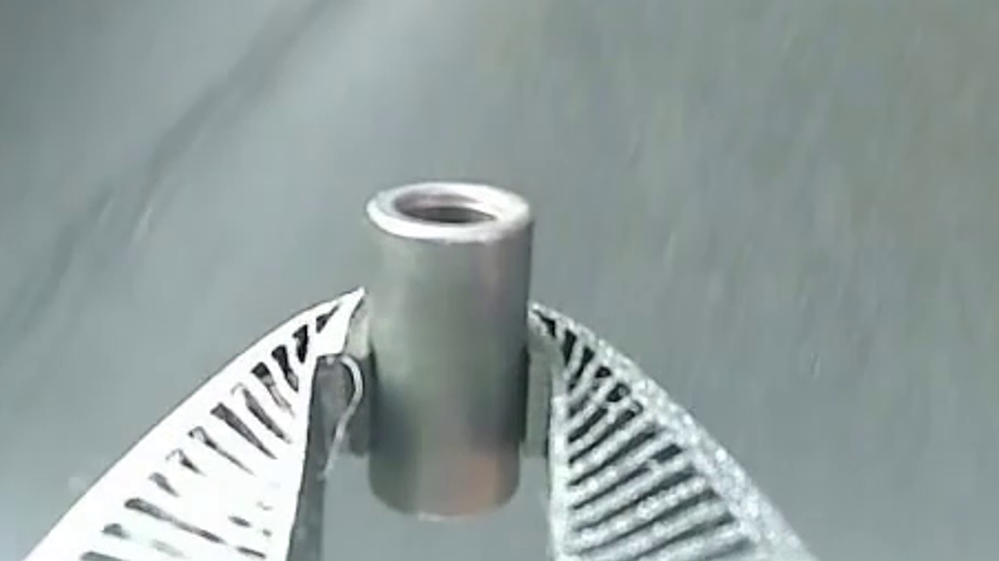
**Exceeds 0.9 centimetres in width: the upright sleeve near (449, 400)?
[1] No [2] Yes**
2

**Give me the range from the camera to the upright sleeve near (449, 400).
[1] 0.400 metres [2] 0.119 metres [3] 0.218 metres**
2

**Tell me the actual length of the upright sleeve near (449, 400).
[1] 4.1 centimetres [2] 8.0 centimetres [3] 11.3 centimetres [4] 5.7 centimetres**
1

